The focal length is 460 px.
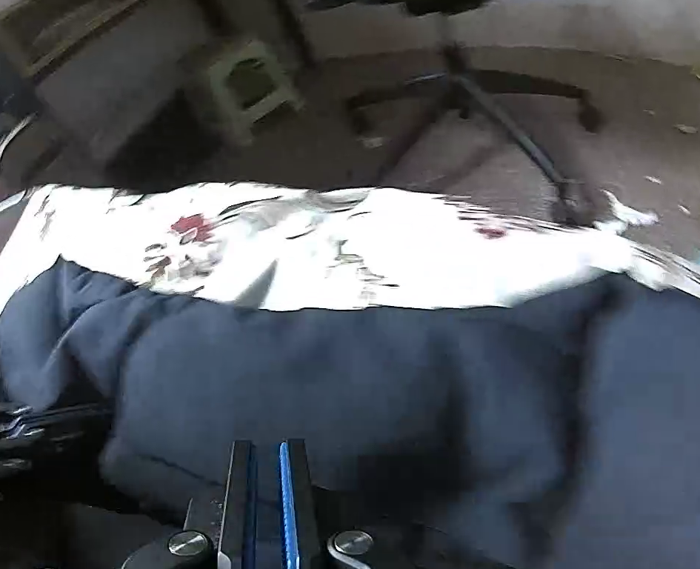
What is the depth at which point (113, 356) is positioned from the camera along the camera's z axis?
194 millimetres

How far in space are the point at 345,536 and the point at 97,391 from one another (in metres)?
0.172

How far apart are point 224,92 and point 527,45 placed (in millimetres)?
1046

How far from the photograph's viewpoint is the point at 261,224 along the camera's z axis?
307 millimetres

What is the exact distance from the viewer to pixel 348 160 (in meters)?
1.145

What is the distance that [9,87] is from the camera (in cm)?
61.6

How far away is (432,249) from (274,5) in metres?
1.675

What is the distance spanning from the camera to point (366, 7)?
1455mm

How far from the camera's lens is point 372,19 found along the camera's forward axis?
4.874ft

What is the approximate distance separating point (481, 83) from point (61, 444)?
1.039 metres

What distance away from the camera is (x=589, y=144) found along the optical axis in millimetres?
964

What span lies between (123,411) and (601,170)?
1.040 meters

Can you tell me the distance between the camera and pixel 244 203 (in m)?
0.321

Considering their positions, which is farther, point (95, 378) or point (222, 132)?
point (222, 132)

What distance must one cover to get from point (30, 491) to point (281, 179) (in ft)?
3.602

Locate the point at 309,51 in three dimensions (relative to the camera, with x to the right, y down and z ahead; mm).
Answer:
(-123, -943, 1666)

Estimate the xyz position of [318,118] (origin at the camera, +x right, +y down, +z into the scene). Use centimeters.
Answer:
(-8.1, -51.0, 133.8)

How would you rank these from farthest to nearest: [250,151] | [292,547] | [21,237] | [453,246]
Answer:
[250,151]
[21,237]
[453,246]
[292,547]

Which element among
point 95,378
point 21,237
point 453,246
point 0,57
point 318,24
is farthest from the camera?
point 318,24

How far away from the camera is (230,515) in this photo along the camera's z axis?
0.260 ft

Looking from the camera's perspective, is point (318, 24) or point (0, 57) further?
point (318, 24)

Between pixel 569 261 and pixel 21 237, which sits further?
pixel 21 237

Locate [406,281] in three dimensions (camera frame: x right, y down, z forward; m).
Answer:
(0.029, -0.002, 0.233)
